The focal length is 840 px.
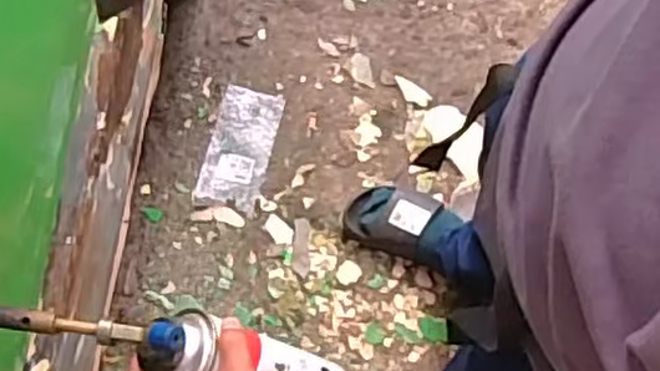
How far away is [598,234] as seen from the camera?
350 mm

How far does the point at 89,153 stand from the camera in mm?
828

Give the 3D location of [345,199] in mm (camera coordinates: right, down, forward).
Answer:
(24, 24, 1366)

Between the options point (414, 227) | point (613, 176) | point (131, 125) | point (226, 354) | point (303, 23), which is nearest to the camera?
point (613, 176)

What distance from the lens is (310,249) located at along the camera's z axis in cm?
134.5

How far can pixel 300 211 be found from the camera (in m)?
1.36

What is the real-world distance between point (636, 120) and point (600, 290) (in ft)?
0.24

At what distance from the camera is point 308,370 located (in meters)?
0.64

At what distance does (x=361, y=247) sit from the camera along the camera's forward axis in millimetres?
1352

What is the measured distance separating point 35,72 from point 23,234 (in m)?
0.28

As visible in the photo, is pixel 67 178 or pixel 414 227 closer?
pixel 67 178

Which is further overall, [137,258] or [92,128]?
[137,258]

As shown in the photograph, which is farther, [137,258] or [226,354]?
[137,258]

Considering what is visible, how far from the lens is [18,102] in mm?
1353

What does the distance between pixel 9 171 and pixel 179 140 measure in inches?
10.94

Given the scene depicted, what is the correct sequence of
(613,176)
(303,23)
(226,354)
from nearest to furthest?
(613,176) → (226,354) → (303,23)

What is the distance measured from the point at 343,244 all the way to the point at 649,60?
1.03 metres

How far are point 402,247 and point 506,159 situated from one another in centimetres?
88.5

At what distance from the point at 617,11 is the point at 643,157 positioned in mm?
78

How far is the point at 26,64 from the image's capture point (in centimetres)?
135.3

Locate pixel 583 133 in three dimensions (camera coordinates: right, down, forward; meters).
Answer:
(0.102, -0.021, 0.349)

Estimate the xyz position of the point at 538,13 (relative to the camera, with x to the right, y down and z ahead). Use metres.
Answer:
(0.354, -0.294, 1.478)

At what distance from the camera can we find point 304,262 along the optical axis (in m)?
1.34
